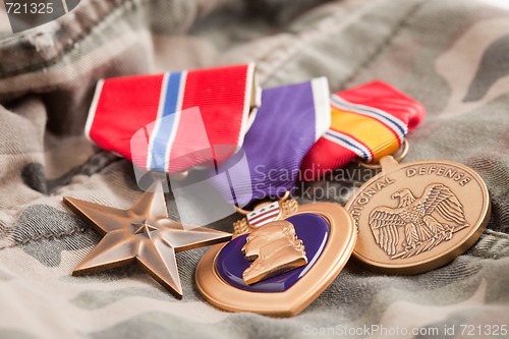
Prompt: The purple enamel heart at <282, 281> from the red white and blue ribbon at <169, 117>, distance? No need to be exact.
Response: ~56 millimeters

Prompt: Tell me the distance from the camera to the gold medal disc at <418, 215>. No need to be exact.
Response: ~200 millimeters

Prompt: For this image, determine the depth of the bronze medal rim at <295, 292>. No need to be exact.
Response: ~186 millimeters

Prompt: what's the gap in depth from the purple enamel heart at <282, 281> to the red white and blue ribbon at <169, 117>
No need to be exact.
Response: ~37 millimeters

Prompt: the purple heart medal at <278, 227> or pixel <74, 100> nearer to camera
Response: The purple heart medal at <278, 227>

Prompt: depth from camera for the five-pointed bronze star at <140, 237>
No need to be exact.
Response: ~200 millimeters

